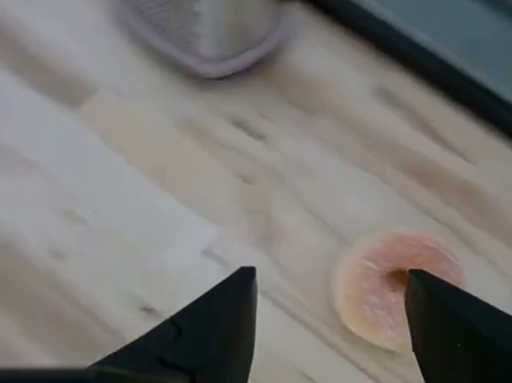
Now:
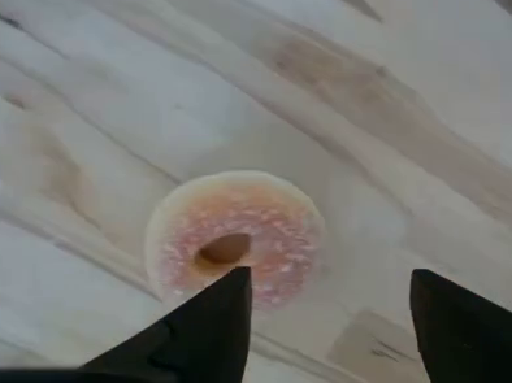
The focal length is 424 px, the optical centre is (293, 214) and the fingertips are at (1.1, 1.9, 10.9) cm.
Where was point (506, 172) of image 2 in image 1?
out of view
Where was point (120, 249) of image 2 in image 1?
[298, 292]
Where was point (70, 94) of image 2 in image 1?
[286, 178]
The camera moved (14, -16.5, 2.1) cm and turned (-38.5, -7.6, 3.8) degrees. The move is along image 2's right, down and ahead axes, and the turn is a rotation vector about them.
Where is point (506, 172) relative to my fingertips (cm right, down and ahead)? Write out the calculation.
In image 1: out of view, so can't triangulate
Depth ≈ 23.1 cm
Right of the camera = (x - centre x) * depth / focal length = (506 - 293) * 23.1 / 424 = 11.6 cm
Down from the camera = (y - centre y) * depth / focal length = (172 - 214) * 23.1 / 424 = -2.3 cm
From the fingertips = (right, down, depth) - fingertips = (11.6, -2.3, 23.1) - (1.1, 1.9, 10.9) = (10.5, -4.2, 12.2) cm
Is that point where the fingertips would close? no
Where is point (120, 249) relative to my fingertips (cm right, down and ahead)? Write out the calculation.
In image 1: (298, 292)
Lens distortion: small
Corrected for the turn = (298, 292) rotated by (38.5, 7.6, -3.8) degrees = (356, -16)
Shift in y = -16 - 249 = -265 px
Pixels from centre = -16 - 214 = -230 px
Depth = (focal length * move down - pixels from centre * move ahead) / shift = (424 * (-16.5) - (-230) * 2.1) / (-265) = (-6996 - (-483)) / (-265) = -6513 / (-265) = 24.6 cm
Right of the camera = (x - centre x) * depth / focal length = (120 - 293) * 24.6 / 424 = -10.0 cm
Down from the camera = (y - centre y) * depth / focal length = (249 - 214) * 24.6 / 424 = 2.0 cm
From the fingertips = (right, down, depth) - fingertips = (-10.0, 2.0, 24.6) - (1.1, 1.9, 10.9) = (-11.1, 0.1, 13.7) cm
Is that point where the fingertips would close? no
